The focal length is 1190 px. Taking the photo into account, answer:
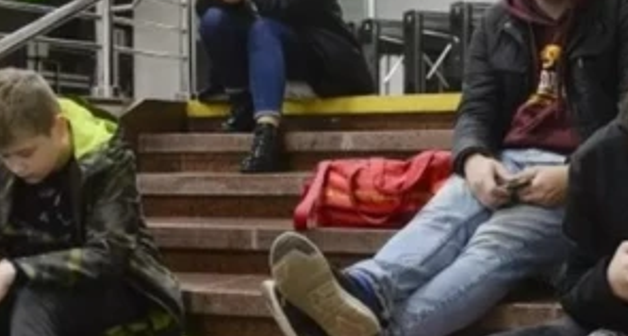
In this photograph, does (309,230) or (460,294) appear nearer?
(460,294)

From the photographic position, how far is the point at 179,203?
3.70 metres

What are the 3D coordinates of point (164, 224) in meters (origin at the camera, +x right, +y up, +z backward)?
(-0.43, -0.16, -3.47)

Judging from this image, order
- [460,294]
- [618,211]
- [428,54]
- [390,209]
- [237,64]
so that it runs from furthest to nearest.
1. [428,54]
2. [237,64]
3. [390,209]
4. [460,294]
5. [618,211]

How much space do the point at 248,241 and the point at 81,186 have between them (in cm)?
67

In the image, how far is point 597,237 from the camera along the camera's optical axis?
211 centimetres

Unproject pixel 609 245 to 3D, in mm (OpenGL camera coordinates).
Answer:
(521, -136, -2090)

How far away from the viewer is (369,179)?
3.15 meters

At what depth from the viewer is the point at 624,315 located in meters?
2.01

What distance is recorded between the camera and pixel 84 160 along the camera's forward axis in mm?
2763

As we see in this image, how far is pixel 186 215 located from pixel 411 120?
0.80 m

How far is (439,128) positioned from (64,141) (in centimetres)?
144

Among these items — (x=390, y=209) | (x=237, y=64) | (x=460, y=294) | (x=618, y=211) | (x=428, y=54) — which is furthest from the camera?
(x=428, y=54)

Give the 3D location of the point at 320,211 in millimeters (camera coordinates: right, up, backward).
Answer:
(17, -116, -3164)

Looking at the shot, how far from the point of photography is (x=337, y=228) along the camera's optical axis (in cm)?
313

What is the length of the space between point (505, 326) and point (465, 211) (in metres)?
0.27

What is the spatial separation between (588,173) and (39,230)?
4.24 feet

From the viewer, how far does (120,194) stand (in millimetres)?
2765

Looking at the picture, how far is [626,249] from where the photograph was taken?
1971 millimetres

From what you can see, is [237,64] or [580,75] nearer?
[580,75]

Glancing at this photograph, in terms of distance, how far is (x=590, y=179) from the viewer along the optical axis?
2.09m

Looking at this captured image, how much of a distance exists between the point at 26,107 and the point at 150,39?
29.2 ft
